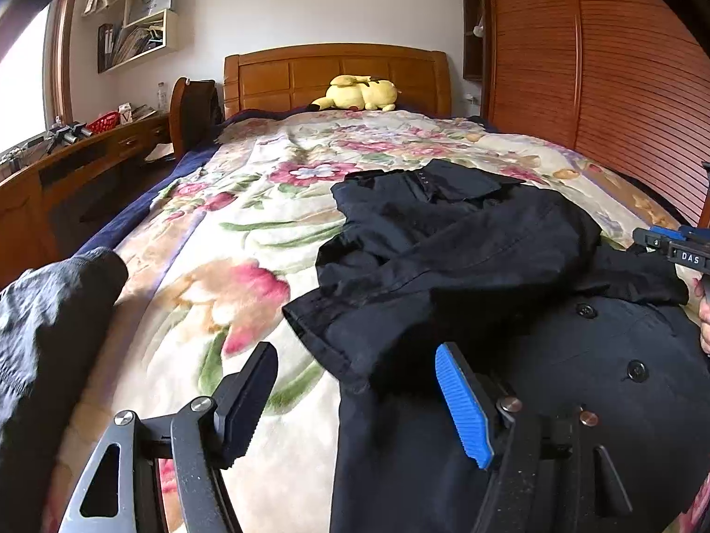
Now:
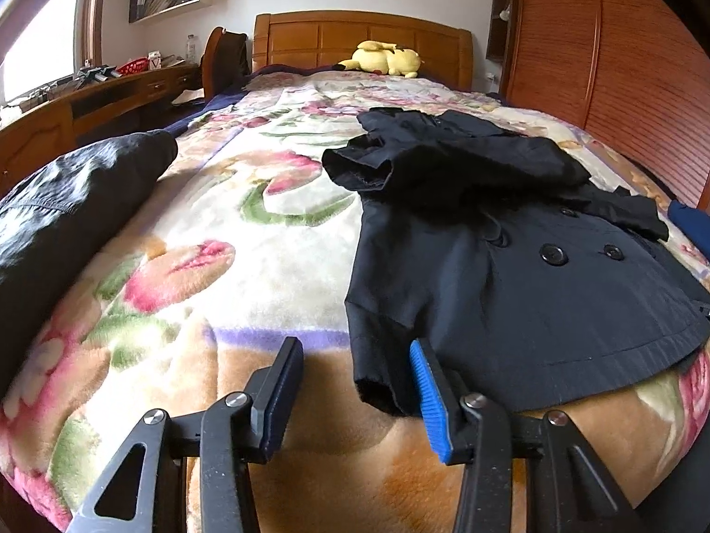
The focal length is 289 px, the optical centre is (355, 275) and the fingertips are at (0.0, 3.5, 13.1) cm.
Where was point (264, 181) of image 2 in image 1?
[221, 329]
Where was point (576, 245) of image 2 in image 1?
[596, 376]
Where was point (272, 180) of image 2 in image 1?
[230, 328]
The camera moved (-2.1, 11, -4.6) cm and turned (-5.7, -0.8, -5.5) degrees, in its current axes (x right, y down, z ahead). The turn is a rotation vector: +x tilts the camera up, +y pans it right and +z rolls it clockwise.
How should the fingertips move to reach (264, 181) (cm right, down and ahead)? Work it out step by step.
Match in image 1: (221, 329)
Lens distortion: too large to triangulate
Depth ≈ 28.1 cm
Right of the camera ≈ -9.6 cm
Down from the camera ≈ -9.9 cm
Offset = (right, down, depth) − fingertips = (-9.6, -9.9, 28.1) − (0.0, 3.5, 13.1) = (-9.6, -13.4, 15.0) cm
Between the fingers? no
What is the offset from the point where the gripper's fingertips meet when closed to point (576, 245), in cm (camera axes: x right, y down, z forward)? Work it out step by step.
Match in image 1: (596, 376)
Lens distortion: too large to triangulate
Depth ≈ 20.5 cm
Right of the camera ≈ 20.2 cm
Down from the camera ≈ -2.8 cm
Offset = (right, down, depth) − fingertips = (20.2, -2.8, 20.5) − (0.0, 3.5, 13.1) = (20.2, -6.3, 7.4) cm
Between the fingers? no
